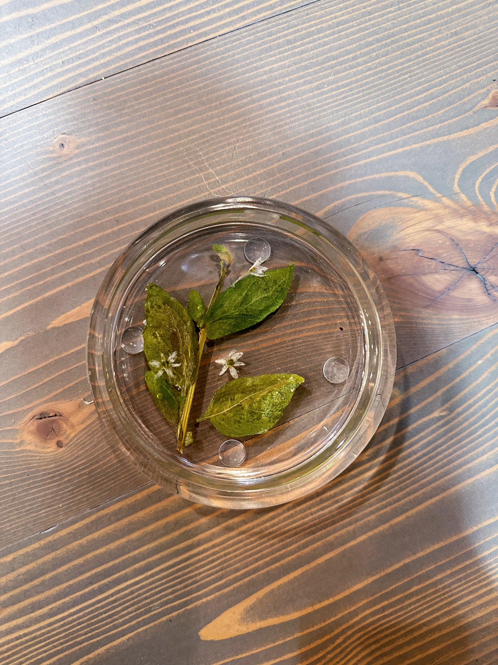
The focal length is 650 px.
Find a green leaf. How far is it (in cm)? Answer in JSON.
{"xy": [170, 336], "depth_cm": 20.3}
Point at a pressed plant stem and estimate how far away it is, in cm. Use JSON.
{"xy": [200, 350], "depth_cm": 20.9}
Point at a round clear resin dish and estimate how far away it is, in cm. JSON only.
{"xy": [271, 346], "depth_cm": 21.7}
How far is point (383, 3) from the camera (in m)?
0.219
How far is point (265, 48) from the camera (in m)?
0.217
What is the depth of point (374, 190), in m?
0.218
